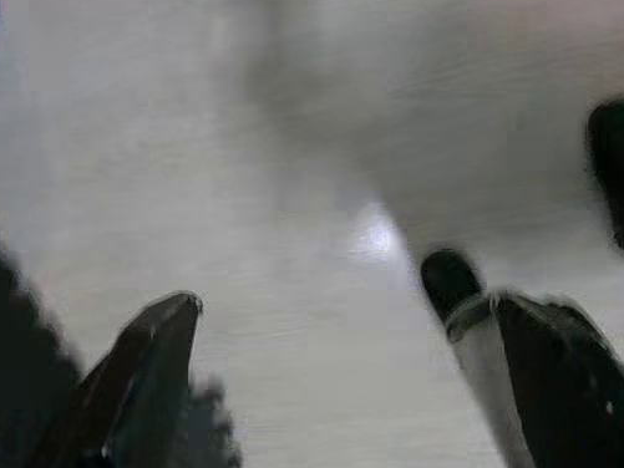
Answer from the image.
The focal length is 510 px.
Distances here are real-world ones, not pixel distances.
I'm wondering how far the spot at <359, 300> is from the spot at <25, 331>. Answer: About 44.6 centimetres
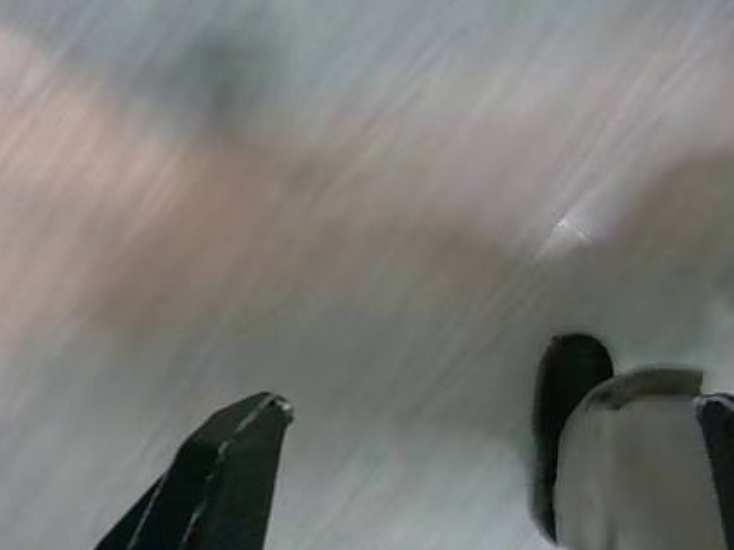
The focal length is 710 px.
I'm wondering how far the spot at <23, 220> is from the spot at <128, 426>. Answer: About 19.7 centimetres
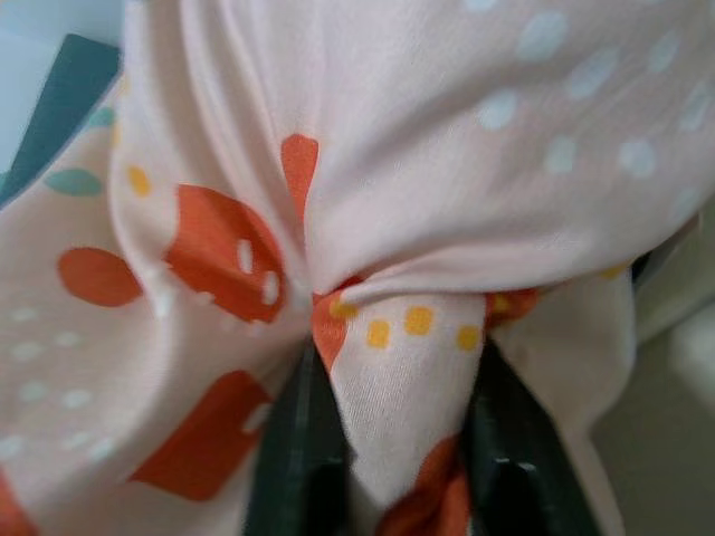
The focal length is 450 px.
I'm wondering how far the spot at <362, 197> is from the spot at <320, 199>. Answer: About 1.0 centimetres
